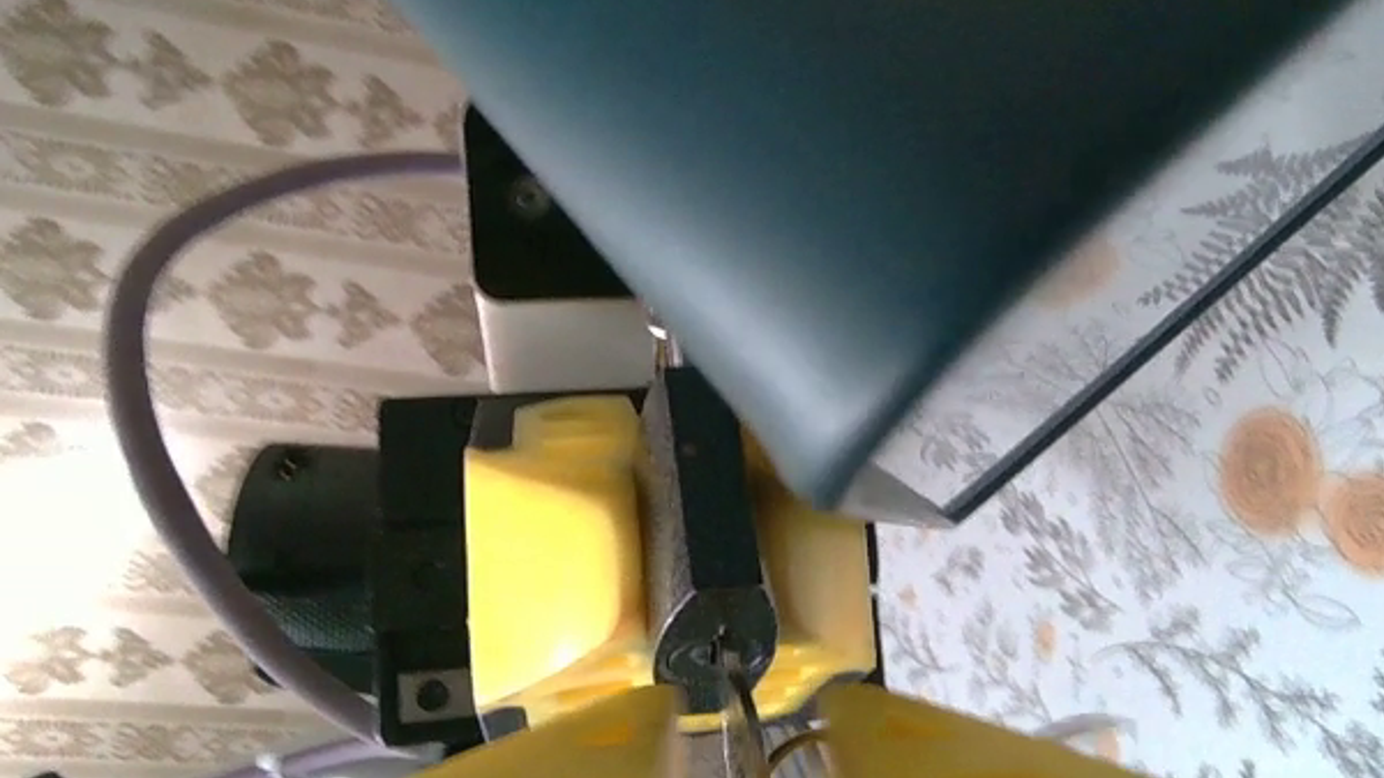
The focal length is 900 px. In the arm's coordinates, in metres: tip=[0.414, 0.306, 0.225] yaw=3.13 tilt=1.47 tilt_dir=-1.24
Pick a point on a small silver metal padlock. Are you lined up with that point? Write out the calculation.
Small silver metal padlock: pixel (700, 562)
Going straight down, the gripper lands: right of the picture
Gap right in the picture ≈ 0.010 m (measured parallel to the ground, though from here the point appears left of the landing spot)
Gap up in the picture ≈ 0.011 m
Picture right, in the arm's axes = (cos(yaw), sin(yaw)) = (cos(3.13), sin(3.13)) = (-1.000, 0.012)
Picture up, in the arm's axes = (-sin(yaw), cos(yaw)) = (-0.012, -1.000)
Move = gap right · picture right + gap up · picture up = 0.010 · (-1.000, 0.012) + 0.011 · (-0.012, -1.000) = (-0.010, -0.011) m
Goal = tip + move = (0.414, 0.306) + (-0.010, -0.011) = (0.404, 0.295) m
Distance to move = √((-0.010)² + (-0.011)²) = 0.015 m
Lined up (within 0.02 m)? 0.015 < 0.02, so yes
